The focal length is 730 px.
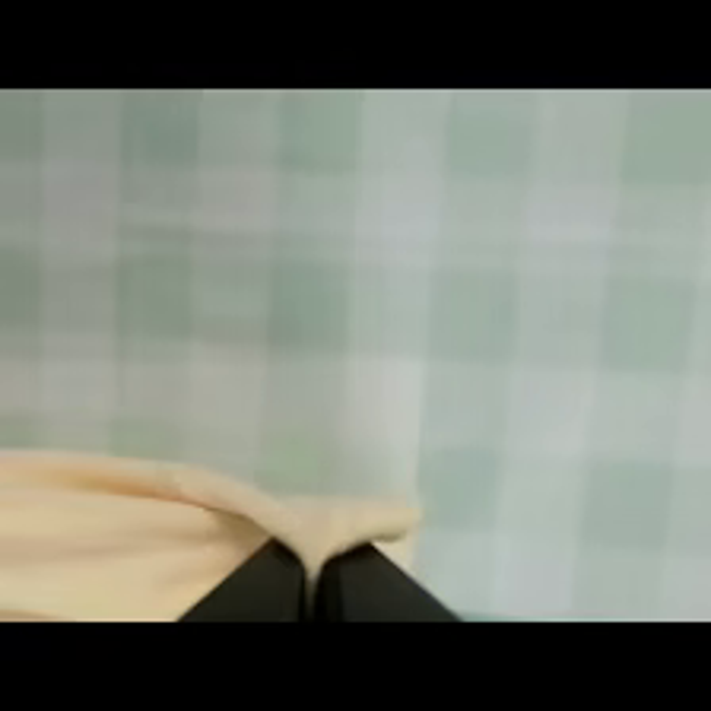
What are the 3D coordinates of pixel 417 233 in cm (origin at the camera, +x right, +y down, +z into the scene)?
(5.5, -8.2, 36.8)

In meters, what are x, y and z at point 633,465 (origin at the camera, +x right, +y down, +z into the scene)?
(0.165, 0.036, 0.370)

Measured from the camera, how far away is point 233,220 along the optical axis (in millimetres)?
377

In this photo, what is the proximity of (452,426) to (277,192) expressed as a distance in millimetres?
151

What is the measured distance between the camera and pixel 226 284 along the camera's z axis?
0.382 metres

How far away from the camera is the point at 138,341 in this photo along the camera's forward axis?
39.0 centimetres

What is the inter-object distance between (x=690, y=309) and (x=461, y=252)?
0.374ft

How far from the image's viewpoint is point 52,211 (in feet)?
1.268

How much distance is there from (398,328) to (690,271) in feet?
0.468

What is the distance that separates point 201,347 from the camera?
38.7 cm

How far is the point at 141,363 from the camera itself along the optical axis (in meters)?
0.391

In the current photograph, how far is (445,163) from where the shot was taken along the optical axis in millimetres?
362

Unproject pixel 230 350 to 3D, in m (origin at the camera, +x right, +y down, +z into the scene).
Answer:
(-0.042, -0.024, 0.386)

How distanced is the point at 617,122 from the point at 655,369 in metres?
0.121

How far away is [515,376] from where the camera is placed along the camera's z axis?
0.371 metres

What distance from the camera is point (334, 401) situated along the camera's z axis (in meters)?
0.384

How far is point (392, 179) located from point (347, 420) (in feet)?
0.411

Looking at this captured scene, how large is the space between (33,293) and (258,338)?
12.5 cm
